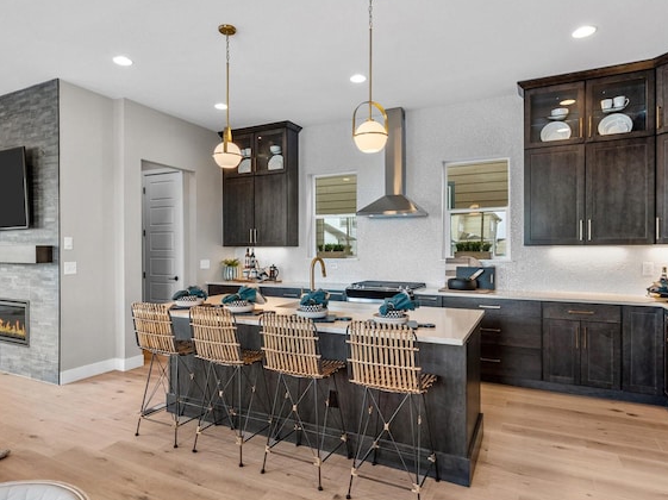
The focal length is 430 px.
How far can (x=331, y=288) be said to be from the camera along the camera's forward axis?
5234mm

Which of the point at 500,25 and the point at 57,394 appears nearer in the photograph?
the point at 500,25

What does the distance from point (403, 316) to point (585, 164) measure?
114 inches

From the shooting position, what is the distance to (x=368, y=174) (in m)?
5.61

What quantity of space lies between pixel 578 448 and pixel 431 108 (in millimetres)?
3830

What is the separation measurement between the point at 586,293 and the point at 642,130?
5.40 feet

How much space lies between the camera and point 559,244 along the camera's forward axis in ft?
14.4

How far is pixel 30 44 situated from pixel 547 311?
5.20m

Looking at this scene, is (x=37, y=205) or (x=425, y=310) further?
(x=37, y=205)

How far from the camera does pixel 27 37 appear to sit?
11.2 ft

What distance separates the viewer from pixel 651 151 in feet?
13.3

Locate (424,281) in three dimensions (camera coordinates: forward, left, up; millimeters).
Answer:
(5280, -1104, -387)

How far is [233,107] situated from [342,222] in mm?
2021

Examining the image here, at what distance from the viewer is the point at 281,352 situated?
2607 mm

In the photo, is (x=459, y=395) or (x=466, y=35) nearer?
(x=459, y=395)

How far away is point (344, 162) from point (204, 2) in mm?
3039

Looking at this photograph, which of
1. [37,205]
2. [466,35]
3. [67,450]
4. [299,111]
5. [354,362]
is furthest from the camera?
[299,111]

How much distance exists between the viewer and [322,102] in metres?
5.03

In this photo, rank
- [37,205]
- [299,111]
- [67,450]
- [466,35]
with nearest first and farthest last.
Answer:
[67,450] → [466,35] → [37,205] → [299,111]

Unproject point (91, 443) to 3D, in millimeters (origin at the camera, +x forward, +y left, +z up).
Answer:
(2983, 1724, -1372)

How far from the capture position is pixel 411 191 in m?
5.35

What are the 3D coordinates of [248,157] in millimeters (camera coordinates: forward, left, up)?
(6149, 1241, 1331)

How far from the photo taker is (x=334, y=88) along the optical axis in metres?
4.58
